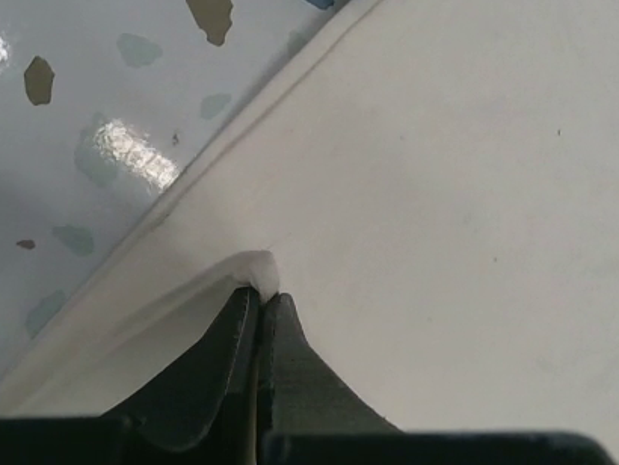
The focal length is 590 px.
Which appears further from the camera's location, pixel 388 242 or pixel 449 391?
pixel 449 391

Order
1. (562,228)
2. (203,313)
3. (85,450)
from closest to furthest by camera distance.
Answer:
(85,450) → (203,313) → (562,228)

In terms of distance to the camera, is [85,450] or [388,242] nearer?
[85,450]

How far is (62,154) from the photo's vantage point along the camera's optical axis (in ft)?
0.58

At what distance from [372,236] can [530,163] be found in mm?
87

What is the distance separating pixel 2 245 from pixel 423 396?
0.18 m

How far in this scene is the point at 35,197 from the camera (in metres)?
0.17

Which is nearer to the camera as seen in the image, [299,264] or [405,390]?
[299,264]

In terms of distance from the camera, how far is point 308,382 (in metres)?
0.09

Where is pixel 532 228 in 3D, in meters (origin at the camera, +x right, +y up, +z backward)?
(0.102, 0.002, -0.271)

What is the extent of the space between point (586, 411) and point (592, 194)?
0.12m

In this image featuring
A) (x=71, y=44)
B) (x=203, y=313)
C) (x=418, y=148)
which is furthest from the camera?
(x=418, y=148)

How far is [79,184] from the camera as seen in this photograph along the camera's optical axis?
180mm

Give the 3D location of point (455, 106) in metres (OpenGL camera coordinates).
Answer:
(0.059, 0.052, -0.240)

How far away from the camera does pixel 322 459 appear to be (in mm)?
33

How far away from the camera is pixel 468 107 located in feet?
0.80

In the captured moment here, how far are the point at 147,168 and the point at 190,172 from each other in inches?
0.57

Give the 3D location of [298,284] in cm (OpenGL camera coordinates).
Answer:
(-0.4, -1.9, -22.0)

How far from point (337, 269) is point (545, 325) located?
0.12 metres

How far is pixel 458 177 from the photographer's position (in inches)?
9.70

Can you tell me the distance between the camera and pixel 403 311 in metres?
0.24

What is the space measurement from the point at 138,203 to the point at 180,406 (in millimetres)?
121

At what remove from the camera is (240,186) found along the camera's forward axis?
20.3 cm
